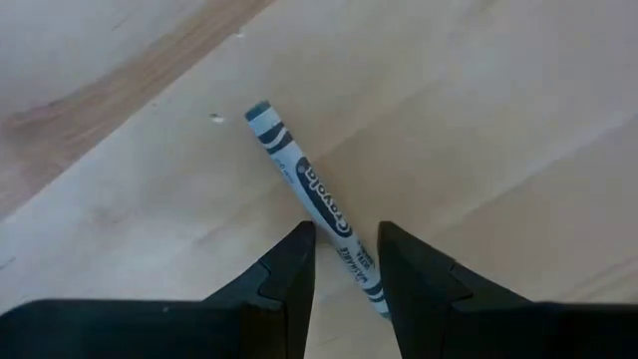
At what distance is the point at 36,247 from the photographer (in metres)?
0.109

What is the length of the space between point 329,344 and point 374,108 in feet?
0.285

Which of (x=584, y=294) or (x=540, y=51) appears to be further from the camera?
(x=584, y=294)

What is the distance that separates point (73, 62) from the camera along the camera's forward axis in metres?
0.090

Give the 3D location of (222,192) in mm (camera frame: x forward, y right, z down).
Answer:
(102, -31, 3)

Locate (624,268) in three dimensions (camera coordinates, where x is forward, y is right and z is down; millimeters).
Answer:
(109, 103, 29)

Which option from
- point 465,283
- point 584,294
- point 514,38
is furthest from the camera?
point 584,294

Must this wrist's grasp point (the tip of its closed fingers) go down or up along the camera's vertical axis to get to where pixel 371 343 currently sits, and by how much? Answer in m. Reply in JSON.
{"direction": "down", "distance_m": 0.041}

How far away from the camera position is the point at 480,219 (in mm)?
104

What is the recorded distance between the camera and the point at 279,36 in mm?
88

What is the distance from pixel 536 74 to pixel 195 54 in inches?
3.77

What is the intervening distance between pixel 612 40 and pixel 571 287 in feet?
0.261

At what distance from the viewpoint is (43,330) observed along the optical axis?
0.034 m

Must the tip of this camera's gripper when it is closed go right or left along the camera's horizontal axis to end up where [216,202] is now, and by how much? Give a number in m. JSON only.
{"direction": "left", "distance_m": 0.043}

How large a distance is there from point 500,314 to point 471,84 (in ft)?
0.219

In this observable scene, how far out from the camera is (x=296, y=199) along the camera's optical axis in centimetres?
10.2

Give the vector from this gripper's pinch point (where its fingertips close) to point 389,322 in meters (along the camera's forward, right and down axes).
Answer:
(0.007, 0.015, 0.032)

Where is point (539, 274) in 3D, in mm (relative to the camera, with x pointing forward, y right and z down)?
(110, 75, 32)

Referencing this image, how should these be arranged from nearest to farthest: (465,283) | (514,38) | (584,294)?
(465,283), (514,38), (584,294)

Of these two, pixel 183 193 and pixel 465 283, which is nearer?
pixel 465 283

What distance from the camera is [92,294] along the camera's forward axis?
0.114 meters

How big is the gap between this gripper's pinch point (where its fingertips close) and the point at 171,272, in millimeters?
63

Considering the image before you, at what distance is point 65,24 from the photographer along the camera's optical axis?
0.286 ft

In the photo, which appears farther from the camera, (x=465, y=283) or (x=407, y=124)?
(x=407, y=124)

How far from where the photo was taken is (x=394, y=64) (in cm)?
9.0

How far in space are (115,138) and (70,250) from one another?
45 mm

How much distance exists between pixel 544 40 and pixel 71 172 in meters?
0.145
